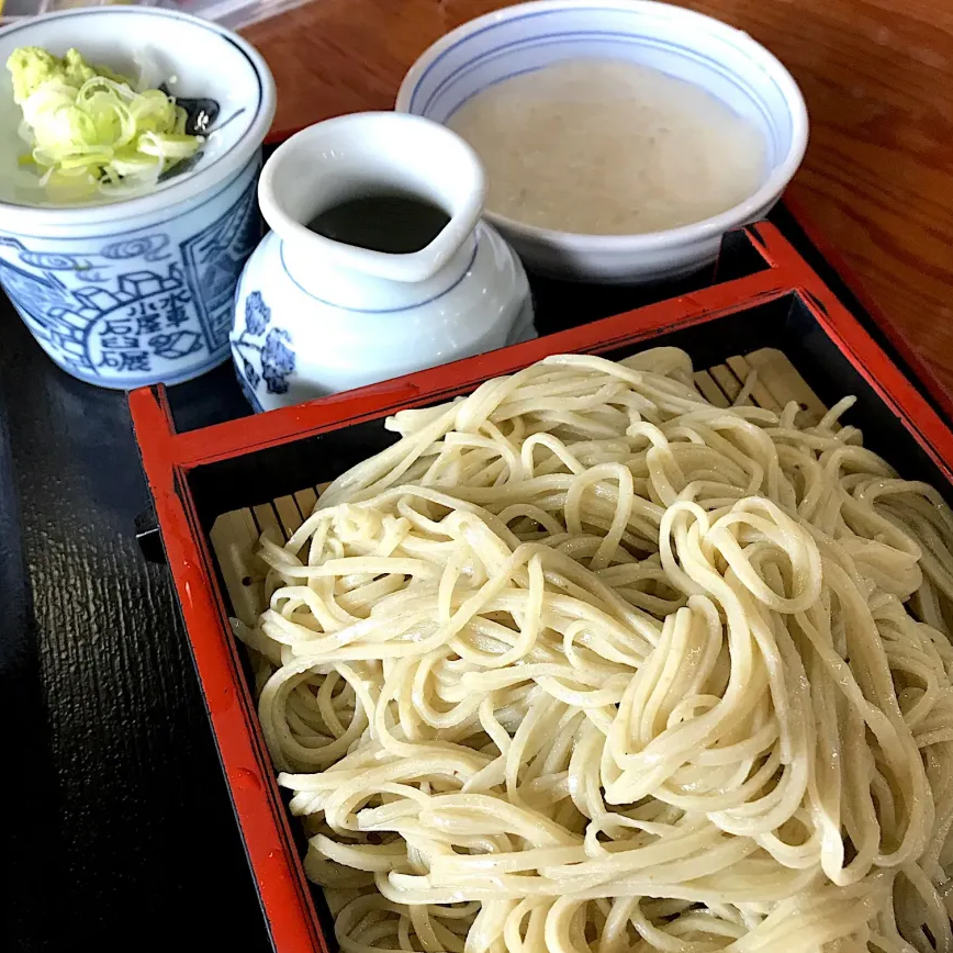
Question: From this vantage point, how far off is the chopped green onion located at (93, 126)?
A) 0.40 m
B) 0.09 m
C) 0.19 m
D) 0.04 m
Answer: A)

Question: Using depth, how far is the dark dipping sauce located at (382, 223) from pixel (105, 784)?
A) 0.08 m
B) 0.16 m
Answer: B)

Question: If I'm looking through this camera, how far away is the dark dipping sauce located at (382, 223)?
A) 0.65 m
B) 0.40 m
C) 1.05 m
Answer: B)

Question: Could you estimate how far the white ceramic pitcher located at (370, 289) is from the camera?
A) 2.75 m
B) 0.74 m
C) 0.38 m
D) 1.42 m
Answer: C)

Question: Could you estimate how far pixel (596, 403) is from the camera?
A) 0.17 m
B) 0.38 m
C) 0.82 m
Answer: B)

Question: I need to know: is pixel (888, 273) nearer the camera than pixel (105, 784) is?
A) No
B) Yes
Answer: A)

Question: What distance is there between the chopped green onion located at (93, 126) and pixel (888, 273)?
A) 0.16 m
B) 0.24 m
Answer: B)

